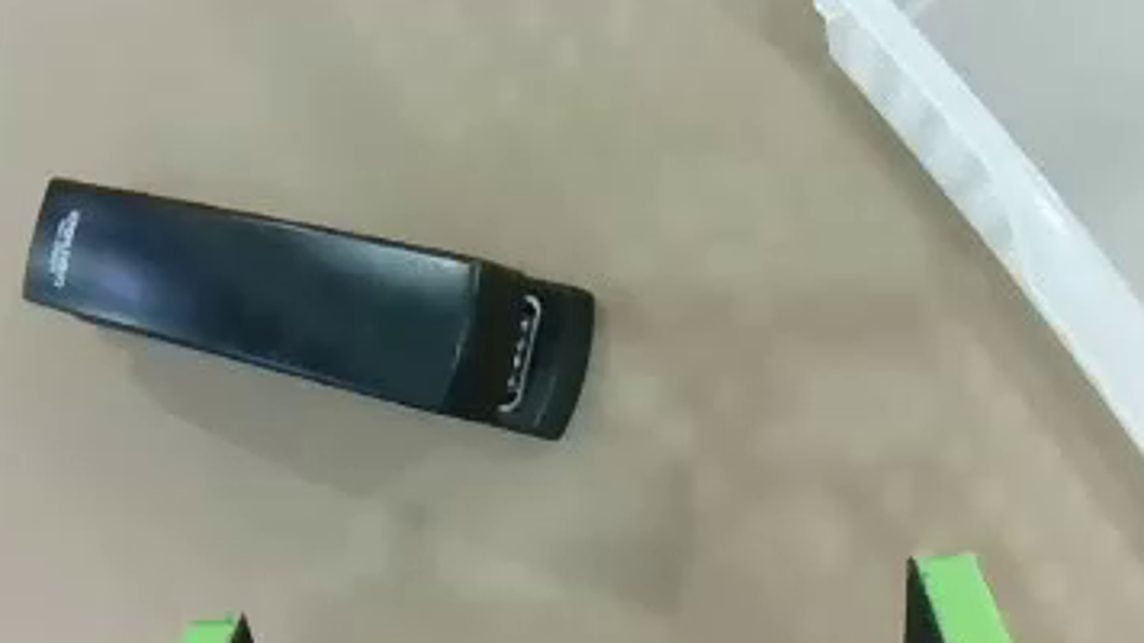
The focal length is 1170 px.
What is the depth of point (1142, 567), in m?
0.214
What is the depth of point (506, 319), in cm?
20.2
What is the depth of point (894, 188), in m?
0.235
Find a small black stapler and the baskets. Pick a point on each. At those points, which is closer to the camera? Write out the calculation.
Small black stapler: pixel (303, 310), depth ≈ 20.7 cm
Baskets: pixel (972, 117), depth ≈ 16.2 cm
Depths: 16.2 < 20.7
Closer to the camera: baskets
